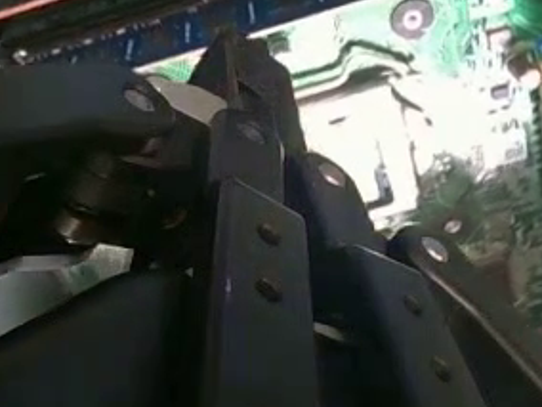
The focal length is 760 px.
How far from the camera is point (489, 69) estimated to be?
218 millimetres

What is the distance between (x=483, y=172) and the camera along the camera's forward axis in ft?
0.79

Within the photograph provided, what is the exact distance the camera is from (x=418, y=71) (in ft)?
0.71

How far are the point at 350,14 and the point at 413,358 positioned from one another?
5.44 inches

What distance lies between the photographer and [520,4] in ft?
0.68

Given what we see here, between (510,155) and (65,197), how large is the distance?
0.17 metres

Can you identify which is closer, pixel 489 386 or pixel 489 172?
pixel 489 386

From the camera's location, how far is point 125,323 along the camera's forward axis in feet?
0.26

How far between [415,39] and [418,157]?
0.04 metres

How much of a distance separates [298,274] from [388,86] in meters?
0.14

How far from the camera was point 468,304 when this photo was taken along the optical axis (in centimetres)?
10.9

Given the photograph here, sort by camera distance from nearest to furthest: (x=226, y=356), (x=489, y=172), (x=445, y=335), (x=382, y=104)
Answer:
(x=226, y=356) < (x=445, y=335) < (x=382, y=104) < (x=489, y=172)

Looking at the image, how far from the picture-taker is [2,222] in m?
0.10

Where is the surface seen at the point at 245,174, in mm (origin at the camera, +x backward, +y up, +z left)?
(-107, 4, 4)

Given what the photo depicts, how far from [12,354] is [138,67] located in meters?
0.11

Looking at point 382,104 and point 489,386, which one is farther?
point 382,104

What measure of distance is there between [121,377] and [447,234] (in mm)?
194

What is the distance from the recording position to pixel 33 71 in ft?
0.32

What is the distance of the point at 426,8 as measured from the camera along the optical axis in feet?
0.67

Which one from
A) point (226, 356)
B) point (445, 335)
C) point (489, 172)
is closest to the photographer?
point (226, 356)

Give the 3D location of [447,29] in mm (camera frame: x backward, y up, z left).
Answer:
(-209, 48, -49)

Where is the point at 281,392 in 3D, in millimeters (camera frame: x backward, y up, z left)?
(-71, -17, -1)

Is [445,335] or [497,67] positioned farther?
[497,67]
